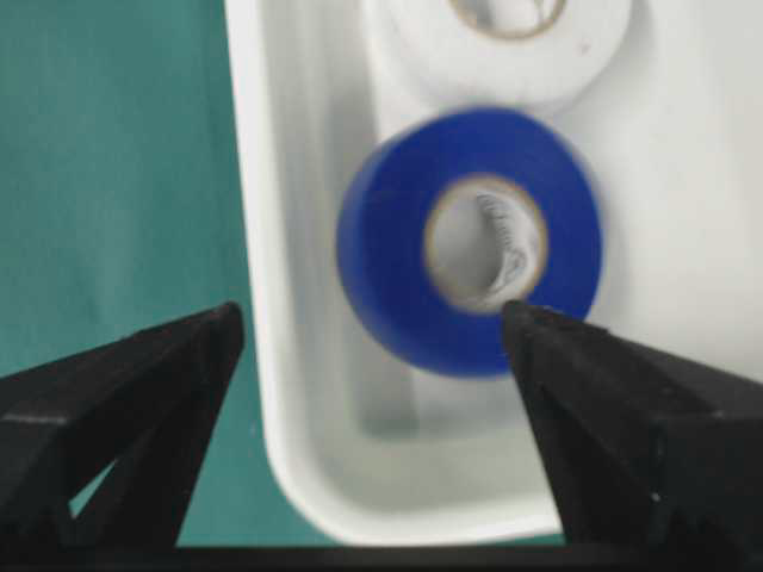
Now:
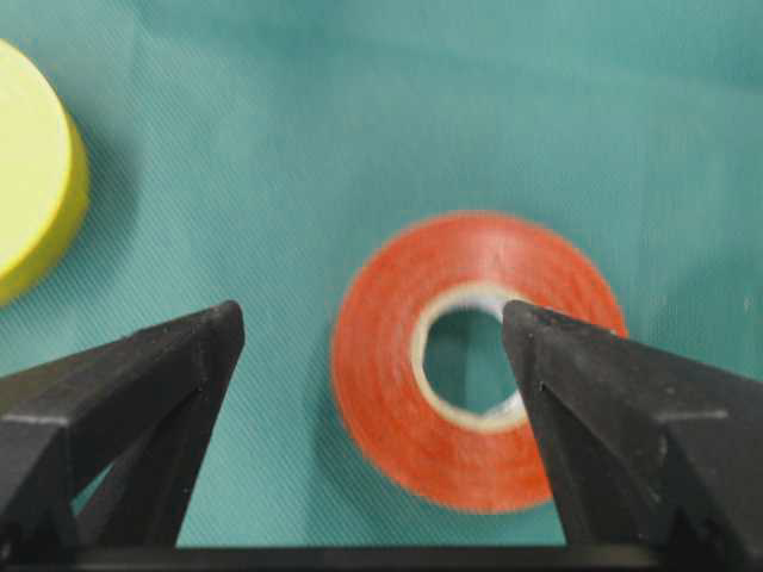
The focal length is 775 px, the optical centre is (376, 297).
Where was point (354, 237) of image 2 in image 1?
out of view
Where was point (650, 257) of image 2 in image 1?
out of view
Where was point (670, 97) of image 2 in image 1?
out of view
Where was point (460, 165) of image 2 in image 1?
out of view
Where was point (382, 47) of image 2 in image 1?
out of view
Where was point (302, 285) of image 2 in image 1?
out of view
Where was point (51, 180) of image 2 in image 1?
out of view
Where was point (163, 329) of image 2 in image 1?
on the gripper
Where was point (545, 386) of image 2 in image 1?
on the gripper
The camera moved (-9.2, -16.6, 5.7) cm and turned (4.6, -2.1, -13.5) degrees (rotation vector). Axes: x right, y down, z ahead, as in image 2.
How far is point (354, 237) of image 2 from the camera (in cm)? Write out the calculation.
Match in image 1: out of view, so can't triangulate
Estimated depth ≈ 21.2 cm
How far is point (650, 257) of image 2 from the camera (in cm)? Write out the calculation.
Match in image 1: out of view, so can't triangulate
Estimated depth ≈ 22.0 cm
